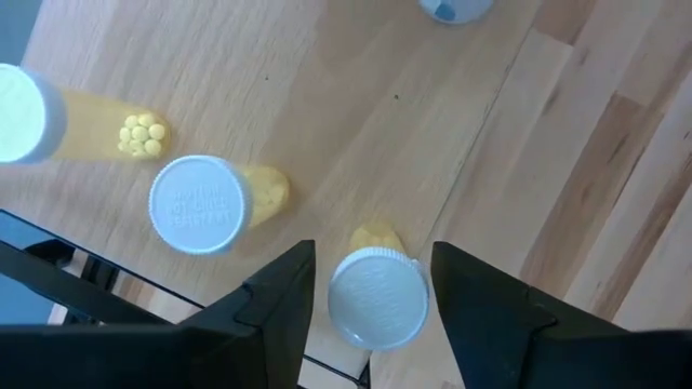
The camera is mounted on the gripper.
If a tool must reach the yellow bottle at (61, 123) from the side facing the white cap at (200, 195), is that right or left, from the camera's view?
Right
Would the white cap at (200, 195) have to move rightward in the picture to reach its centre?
Yes
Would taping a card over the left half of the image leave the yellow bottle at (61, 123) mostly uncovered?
No
